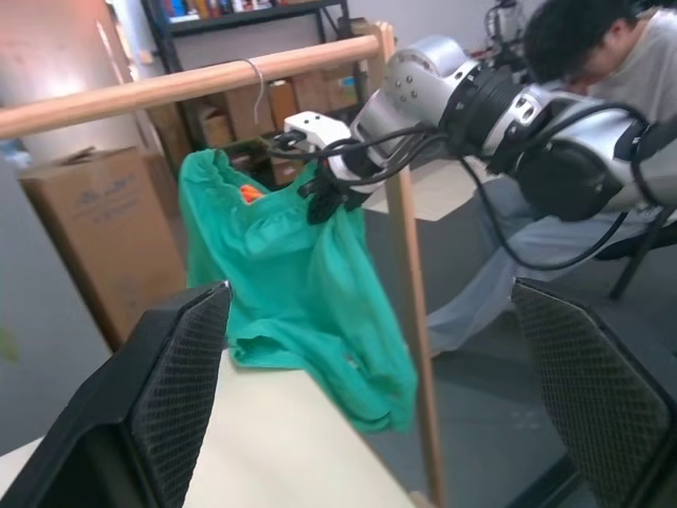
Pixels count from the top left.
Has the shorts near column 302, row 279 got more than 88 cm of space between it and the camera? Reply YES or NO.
NO
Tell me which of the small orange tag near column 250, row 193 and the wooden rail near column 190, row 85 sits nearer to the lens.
wooden rail
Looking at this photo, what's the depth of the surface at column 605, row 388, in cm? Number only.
7.1
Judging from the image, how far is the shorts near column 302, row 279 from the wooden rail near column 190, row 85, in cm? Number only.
23.9
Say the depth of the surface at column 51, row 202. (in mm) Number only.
1028
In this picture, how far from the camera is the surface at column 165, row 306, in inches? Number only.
3.2
